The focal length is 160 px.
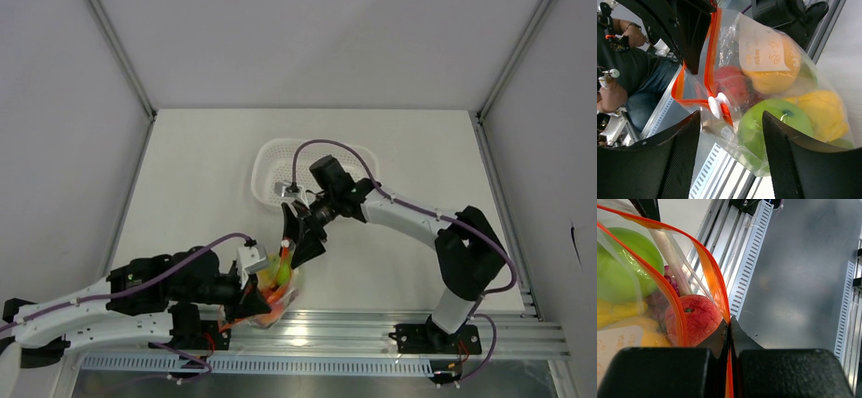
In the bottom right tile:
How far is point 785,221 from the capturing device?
46.5cm

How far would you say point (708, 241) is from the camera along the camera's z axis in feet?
1.20

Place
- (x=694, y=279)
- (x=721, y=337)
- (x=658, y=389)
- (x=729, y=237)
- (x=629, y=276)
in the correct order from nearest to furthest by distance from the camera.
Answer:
1. (x=658, y=389)
2. (x=721, y=337)
3. (x=629, y=276)
4. (x=694, y=279)
5. (x=729, y=237)

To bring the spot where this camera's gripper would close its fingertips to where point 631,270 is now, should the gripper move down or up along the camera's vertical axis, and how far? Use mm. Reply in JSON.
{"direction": "up", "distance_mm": 45}

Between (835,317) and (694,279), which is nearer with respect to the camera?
(694,279)

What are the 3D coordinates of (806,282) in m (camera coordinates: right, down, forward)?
(0.221, -0.052, 0.474)

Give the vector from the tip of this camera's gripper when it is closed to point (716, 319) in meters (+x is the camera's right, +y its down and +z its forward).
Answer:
(-0.012, 0.001, 0.004)

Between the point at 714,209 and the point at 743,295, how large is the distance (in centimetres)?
21.5

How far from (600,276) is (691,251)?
0.22 m

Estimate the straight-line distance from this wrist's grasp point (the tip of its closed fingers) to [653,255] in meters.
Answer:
0.10

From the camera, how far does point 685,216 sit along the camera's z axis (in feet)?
1.15

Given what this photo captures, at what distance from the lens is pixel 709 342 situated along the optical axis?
88 mm

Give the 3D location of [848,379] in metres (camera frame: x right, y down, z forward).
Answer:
(0.368, 0.249, 0.502)

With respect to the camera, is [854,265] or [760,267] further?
[854,265]

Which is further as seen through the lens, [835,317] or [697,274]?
[835,317]

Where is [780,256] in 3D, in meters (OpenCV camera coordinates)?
(0.138, -0.119, 0.445)

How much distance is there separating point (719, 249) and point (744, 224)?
0.10 metres

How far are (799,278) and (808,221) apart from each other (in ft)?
0.64

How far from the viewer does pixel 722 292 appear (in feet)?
0.42

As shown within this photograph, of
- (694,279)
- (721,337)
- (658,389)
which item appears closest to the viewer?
(658,389)

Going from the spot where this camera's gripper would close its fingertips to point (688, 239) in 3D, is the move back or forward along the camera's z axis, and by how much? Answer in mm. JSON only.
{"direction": "forward", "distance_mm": 199}

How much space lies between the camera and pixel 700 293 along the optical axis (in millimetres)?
338

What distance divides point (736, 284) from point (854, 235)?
540 mm

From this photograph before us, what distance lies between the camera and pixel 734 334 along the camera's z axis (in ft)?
0.33

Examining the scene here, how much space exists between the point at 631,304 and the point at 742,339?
0.13 metres

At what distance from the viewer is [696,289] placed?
340mm

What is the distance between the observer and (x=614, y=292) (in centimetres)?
15.4
